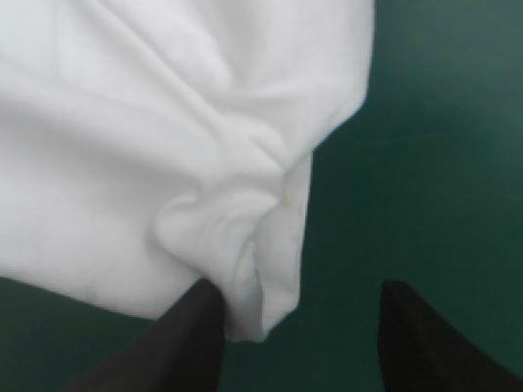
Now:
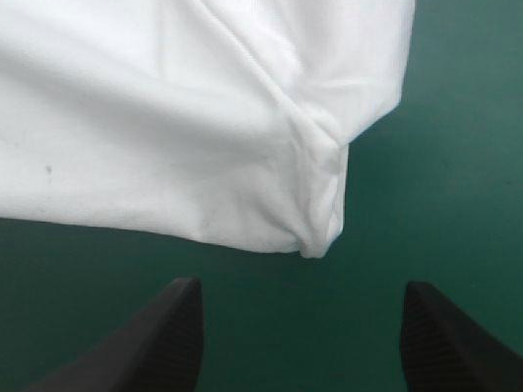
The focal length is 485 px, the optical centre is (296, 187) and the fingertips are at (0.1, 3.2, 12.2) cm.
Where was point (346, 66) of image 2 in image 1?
[283, 64]
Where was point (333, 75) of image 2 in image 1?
[268, 78]
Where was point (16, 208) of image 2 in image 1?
out of view
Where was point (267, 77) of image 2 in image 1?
[182, 83]
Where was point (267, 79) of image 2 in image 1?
[182, 86]
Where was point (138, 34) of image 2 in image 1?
[37, 37]
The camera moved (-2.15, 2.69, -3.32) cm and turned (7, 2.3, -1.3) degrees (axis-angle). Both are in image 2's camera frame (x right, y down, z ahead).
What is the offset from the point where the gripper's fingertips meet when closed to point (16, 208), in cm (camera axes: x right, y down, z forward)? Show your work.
Match in image 1: out of view, so can't triangulate
Estimated depth ~ 20.0 cm
Right of the camera ~ -11.4 cm
Down from the camera ~ 0.9 cm
From the fingertips = (right, down, depth) - fingertips = (-11.4, 0.9, 20.0) - (0.1, 3.2, 12.2) = (-11.5, -2.3, 7.8) cm
Is that point where the fingertips would close? no
